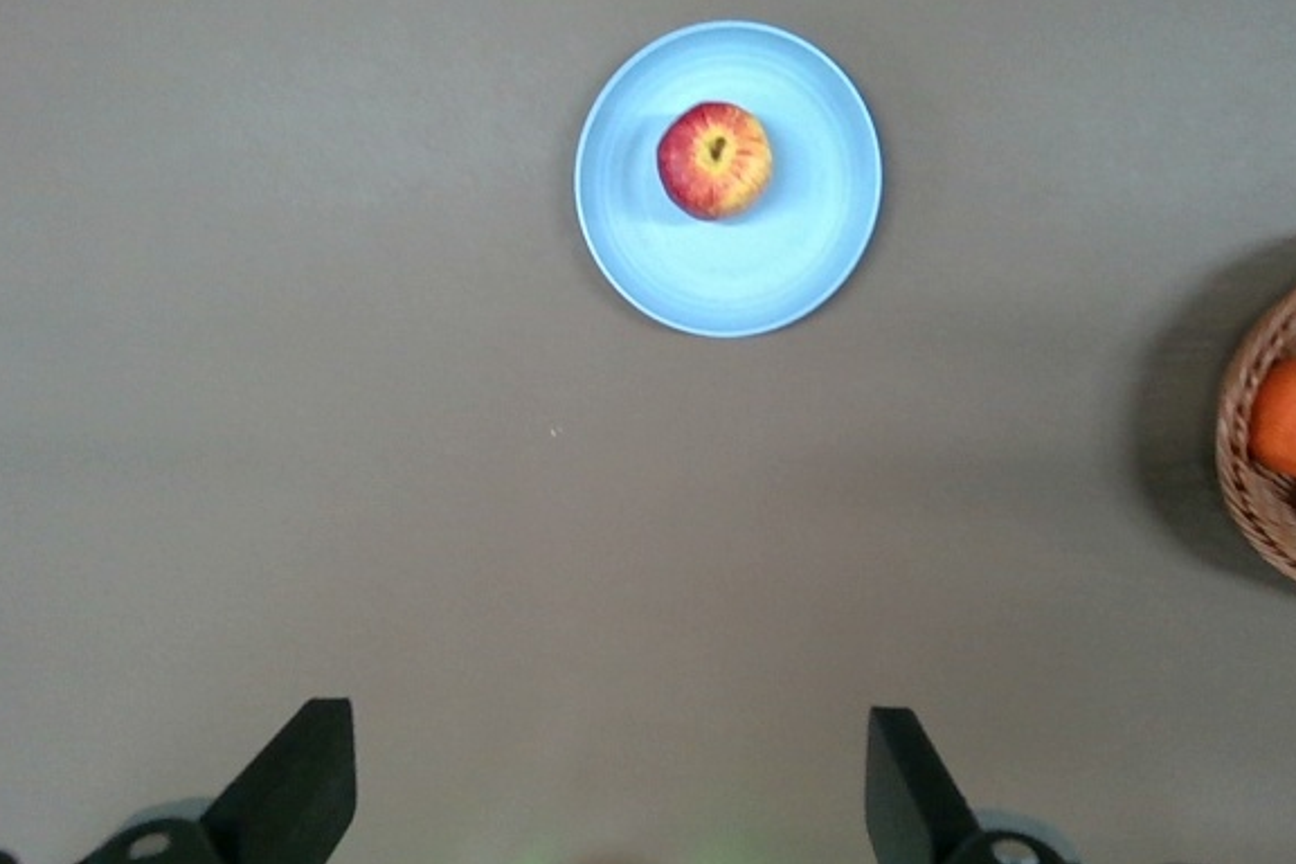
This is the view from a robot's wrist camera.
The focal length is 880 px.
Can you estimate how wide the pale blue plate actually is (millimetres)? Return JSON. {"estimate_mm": 201}
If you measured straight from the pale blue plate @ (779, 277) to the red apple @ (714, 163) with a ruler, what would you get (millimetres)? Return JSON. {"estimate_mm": 100}
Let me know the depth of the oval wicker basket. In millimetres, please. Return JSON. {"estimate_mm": 561}
